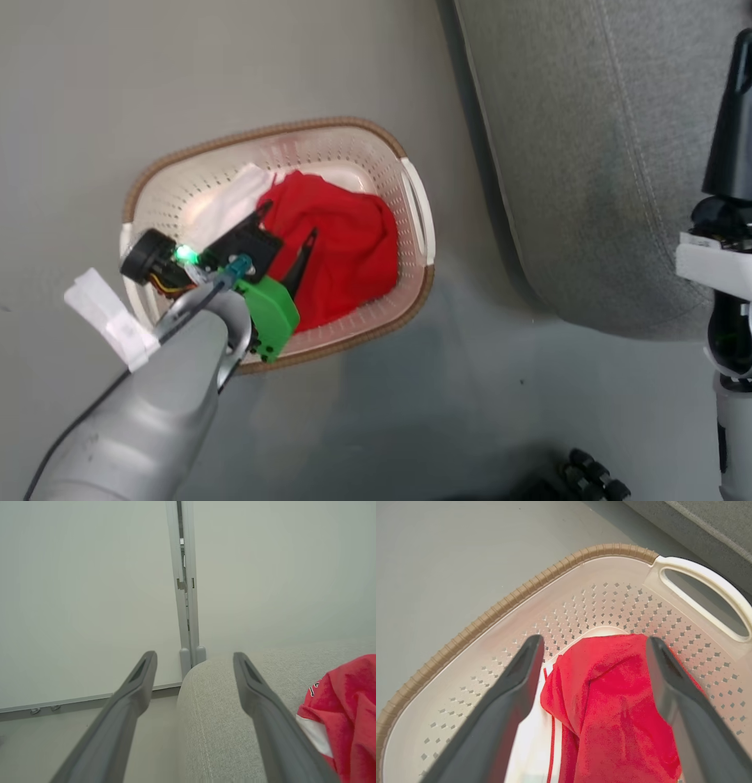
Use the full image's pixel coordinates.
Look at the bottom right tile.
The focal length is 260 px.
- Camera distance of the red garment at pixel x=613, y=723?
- About 25.9 cm from the camera.
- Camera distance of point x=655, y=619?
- About 27.8 cm from the camera.
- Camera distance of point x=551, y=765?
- About 29.7 cm from the camera.
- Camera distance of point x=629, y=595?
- About 27.1 cm from the camera.
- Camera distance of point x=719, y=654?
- About 23.9 cm from the camera.
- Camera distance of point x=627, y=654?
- About 25.8 cm from the camera.
